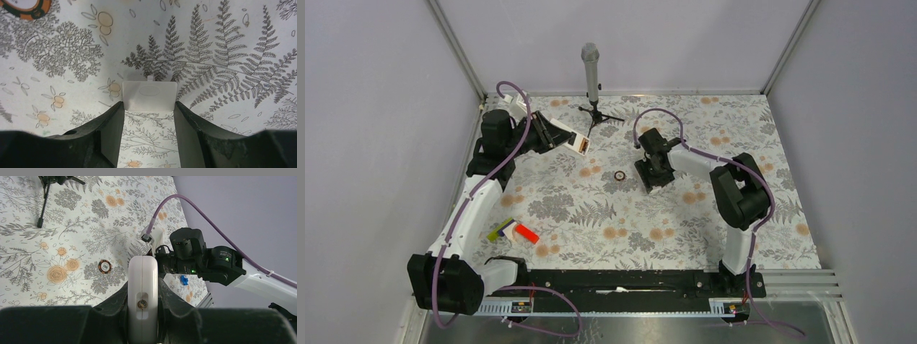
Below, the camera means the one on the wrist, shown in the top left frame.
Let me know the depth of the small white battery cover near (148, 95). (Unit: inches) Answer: about 5.6 inches
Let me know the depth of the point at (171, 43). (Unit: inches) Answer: about 4.7 inches
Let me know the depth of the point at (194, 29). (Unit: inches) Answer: about 4.4 inches
